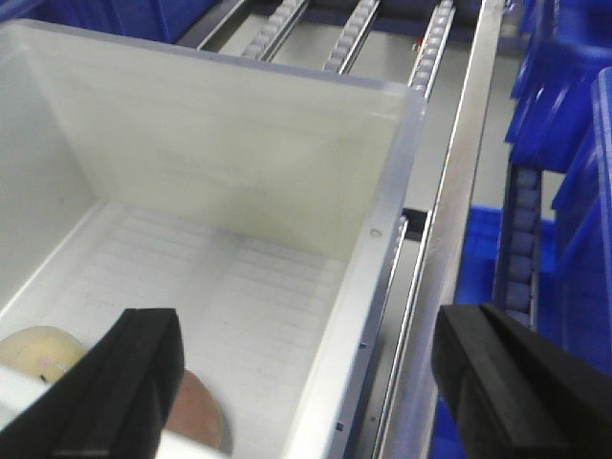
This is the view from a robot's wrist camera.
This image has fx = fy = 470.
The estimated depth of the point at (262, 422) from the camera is thirty-nine centimetres.
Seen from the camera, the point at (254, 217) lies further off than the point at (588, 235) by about eight centimetres.
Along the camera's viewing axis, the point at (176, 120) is forty-four centimetres out.
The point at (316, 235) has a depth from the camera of forty-nine centimetres.
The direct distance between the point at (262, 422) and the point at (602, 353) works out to twenty-seven centimetres.
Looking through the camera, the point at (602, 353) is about thirty-five centimetres away.
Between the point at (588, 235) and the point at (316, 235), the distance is twenty-five centimetres.
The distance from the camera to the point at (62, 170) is fifty-one centimetres.
